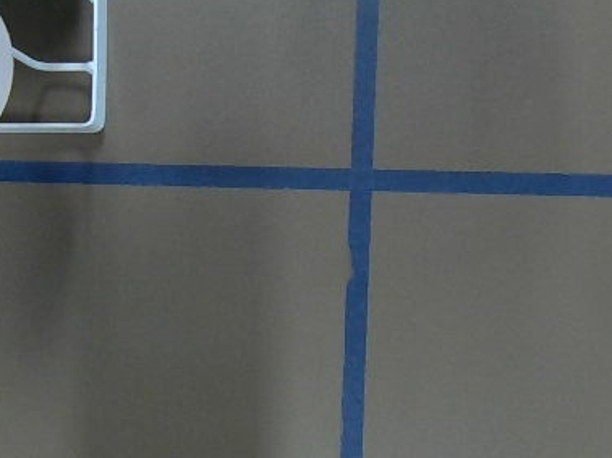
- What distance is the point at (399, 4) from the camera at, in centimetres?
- 33.4 centimetres
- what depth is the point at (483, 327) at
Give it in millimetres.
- 327 millimetres
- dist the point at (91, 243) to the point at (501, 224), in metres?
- 0.183 metres
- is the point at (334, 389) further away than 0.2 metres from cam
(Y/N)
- Y
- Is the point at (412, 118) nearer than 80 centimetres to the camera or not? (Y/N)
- Y
